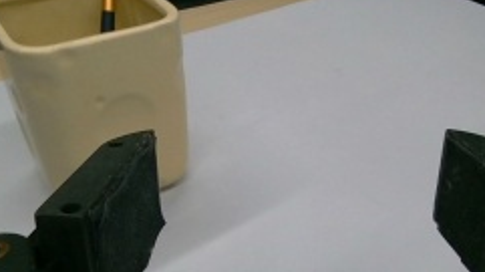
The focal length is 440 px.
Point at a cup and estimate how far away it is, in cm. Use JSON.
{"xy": [95, 83], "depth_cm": 19.9}
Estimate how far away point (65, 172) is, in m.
0.22
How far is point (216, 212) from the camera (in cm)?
26.4
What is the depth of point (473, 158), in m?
0.09
